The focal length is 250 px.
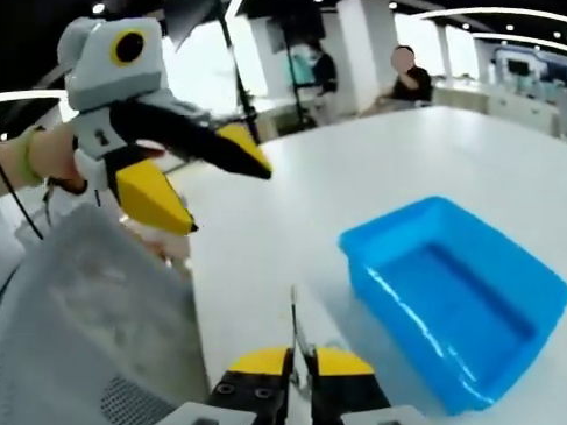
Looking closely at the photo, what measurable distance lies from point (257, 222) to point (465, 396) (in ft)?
1.033

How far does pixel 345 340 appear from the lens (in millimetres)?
166

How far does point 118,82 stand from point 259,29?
438.6 centimetres

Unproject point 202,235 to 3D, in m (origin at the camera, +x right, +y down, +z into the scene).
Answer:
(-0.124, 0.034, 0.358)

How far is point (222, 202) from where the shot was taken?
17.58 inches

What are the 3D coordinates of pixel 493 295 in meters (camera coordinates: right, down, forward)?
(0.177, 0.068, 0.144)

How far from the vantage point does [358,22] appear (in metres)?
2.723

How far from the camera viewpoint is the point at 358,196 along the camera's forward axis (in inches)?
13.88

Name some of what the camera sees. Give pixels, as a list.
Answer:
- tweezers (293, 330)

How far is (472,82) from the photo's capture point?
10.478ft

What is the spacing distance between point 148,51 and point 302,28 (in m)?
1.785

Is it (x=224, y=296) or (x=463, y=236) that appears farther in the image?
(x=224, y=296)

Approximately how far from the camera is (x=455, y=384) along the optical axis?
80 mm

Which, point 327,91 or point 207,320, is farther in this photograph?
point 327,91

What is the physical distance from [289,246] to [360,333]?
0.140 meters

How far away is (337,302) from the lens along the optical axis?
0.659 ft

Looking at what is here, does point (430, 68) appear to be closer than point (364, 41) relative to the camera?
No

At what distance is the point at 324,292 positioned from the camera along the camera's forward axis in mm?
214
